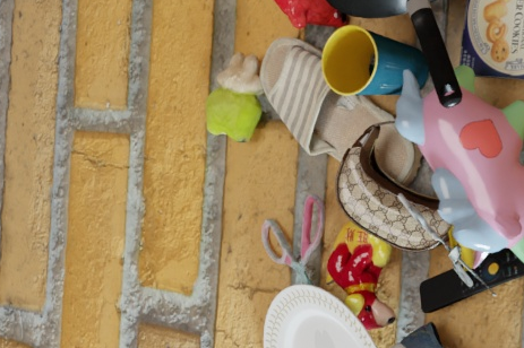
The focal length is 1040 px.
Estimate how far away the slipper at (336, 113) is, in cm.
128.1
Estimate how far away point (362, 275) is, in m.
1.218
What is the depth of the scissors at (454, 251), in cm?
111.2
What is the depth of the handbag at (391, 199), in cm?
119.1
